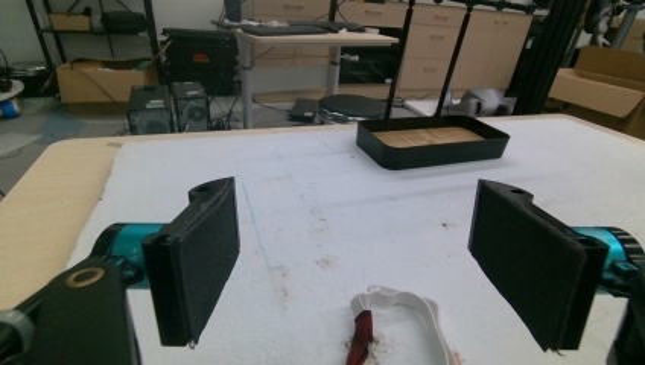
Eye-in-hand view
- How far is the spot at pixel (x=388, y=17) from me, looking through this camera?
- Roughly 2.61 m from the viewpoint.
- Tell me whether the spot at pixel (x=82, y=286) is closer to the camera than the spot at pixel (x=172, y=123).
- yes
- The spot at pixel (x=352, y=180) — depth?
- Roughly 0.37 m.
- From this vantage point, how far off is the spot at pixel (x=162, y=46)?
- It's 2.49 m away.
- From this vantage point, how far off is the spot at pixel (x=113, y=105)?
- That's 2.16 m.
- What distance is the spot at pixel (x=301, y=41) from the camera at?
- The camera is 1.42 m from the spot at pixel (x=301, y=41).
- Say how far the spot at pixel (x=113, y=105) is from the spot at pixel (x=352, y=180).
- It comes to 2.33 m.
